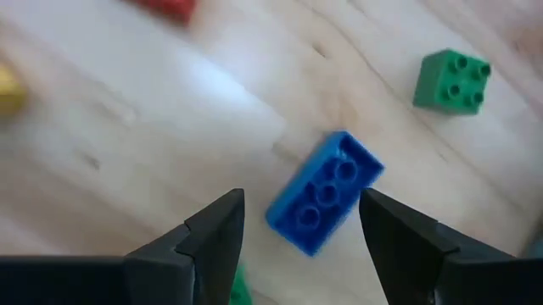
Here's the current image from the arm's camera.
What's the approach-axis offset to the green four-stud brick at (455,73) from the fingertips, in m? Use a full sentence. Moving straight along its axis, the tool tip reaches the level of the green four-stud brick at (455,73) after 0.064 m.
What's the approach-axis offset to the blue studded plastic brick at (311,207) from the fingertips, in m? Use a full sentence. Moving straight along its axis, the tool tip reaches the level of the blue studded plastic brick at (311,207) after 0.037 m.
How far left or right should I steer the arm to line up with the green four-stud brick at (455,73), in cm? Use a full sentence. The sideways correction needed to align the end effector with the green four-stud brick at (455,73) is 9.0 cm right.
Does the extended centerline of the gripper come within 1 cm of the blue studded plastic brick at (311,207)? no
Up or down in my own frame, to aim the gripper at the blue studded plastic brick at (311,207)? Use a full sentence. In gripper coordinates, the vertical direction toward the blue studded plastic brick at (311,207) is down.
